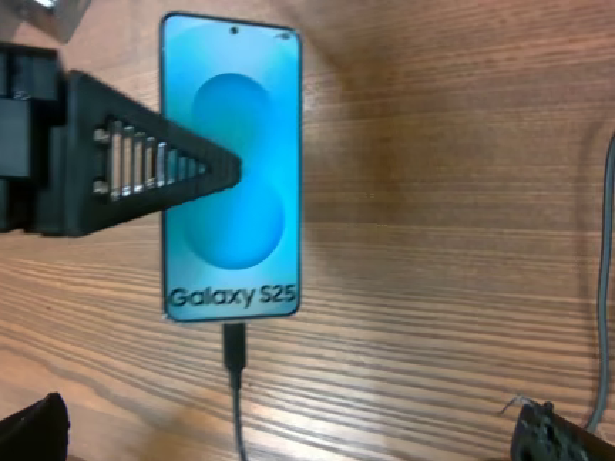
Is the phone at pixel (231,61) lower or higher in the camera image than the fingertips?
Higher.

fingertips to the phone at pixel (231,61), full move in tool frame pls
3.0 centimetres to the left, 6.4 centimetres up, 16.8 centimetres forward.

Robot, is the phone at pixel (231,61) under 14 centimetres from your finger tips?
No.

